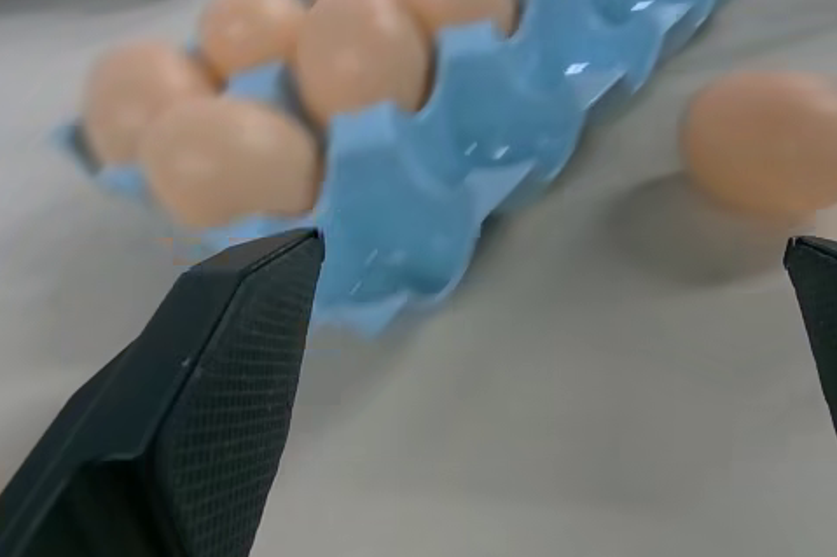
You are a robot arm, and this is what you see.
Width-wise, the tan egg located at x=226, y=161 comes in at 1.8 inches.
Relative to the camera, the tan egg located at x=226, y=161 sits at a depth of 6.8 inches.
